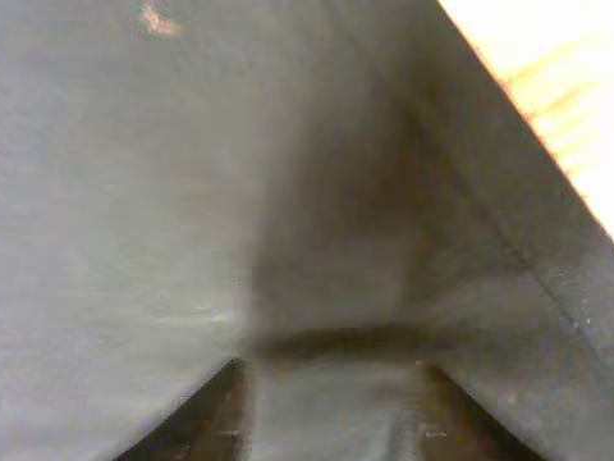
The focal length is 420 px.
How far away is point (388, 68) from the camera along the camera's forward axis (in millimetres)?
88

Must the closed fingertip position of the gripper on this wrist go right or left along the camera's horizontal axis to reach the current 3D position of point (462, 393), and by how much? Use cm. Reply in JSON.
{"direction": "right", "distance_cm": 2.2}

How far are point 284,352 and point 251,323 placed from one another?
0.013m

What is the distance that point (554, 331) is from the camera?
0.103m

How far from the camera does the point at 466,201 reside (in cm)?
9.5

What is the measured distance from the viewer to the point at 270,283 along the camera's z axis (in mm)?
112

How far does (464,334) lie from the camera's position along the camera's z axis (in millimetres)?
108

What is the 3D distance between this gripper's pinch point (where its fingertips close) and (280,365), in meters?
0.031

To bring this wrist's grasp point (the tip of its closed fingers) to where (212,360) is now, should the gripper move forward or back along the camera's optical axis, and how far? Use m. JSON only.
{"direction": "forward", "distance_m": 0.032}

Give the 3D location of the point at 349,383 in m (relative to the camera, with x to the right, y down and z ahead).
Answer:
(0.013, 0.045, 0.121)

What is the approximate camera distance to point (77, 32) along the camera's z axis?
0.098 meters

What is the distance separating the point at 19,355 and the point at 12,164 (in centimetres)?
6.6

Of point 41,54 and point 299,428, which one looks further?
point 299,428

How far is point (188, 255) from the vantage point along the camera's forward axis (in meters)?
0.114

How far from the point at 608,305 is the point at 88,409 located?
162mm

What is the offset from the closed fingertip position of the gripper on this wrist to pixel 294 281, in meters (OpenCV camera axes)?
(-0.008, -0.021, 0.016)

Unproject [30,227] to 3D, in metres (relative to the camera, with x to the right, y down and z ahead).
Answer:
(-0.078, -0.001, 0.121)

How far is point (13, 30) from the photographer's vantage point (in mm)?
101

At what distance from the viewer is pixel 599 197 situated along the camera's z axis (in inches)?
3.55

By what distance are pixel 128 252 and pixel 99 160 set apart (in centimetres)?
2.6

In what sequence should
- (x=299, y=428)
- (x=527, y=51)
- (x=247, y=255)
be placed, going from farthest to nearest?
(x=299, y=428)
(x=247, y=255)
(x=527, y=51)

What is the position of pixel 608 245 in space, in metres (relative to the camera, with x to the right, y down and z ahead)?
(0.071, 0.003, 0.093)

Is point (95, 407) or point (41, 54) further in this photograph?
point (95, 407)

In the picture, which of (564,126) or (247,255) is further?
(247,255)

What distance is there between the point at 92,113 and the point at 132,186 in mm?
20

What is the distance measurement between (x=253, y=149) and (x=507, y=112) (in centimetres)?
5.8

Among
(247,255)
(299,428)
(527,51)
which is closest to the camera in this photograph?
(527,51)
